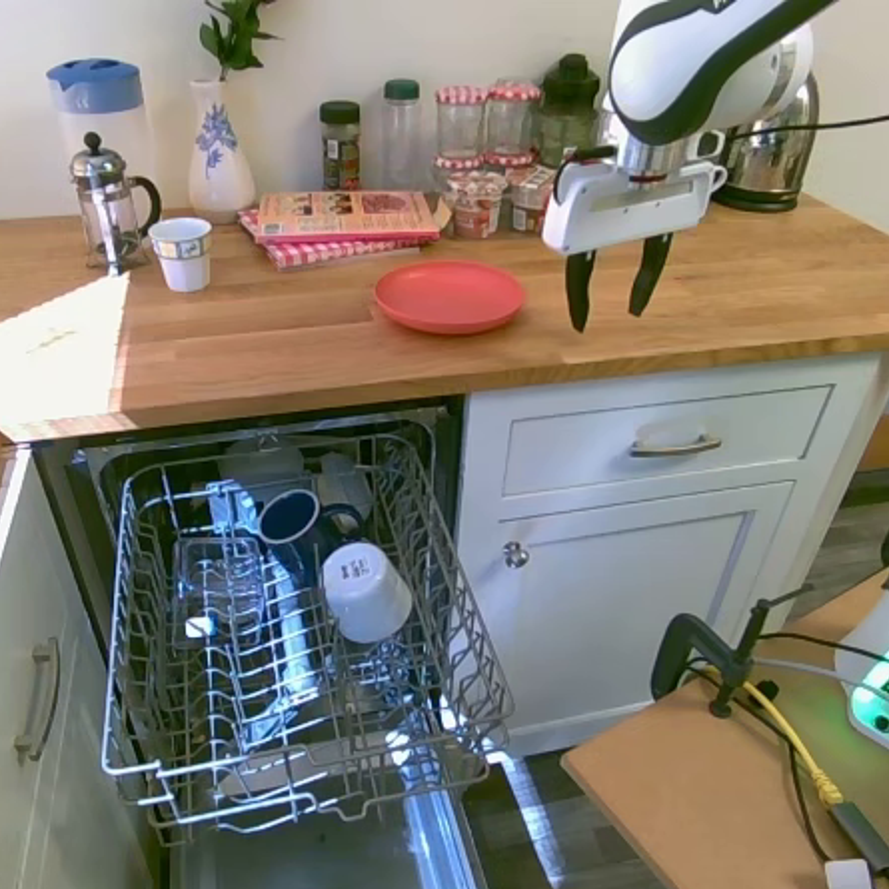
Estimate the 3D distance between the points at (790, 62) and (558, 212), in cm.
21.8
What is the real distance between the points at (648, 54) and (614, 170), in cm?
16.9
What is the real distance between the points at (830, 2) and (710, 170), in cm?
29.0
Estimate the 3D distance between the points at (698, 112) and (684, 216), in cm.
24.4
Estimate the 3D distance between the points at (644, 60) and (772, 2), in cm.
9.4
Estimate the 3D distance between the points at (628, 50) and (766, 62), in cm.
11.0
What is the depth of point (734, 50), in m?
0.56
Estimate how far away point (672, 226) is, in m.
0.84
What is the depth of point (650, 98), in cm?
61.2
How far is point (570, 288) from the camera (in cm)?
85.3
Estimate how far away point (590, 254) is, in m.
0.81
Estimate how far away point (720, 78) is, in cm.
58.3
